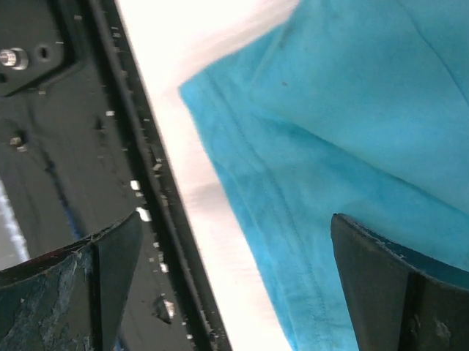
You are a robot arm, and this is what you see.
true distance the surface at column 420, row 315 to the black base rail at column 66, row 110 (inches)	8.2
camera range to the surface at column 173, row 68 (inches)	6.6
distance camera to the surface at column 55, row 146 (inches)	8.2
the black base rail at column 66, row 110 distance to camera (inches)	7.8
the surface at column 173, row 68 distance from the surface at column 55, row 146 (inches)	3.9
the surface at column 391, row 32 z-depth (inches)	4.9
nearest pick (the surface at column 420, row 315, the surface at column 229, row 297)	surface at column 420, row 315
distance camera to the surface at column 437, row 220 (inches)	5.2
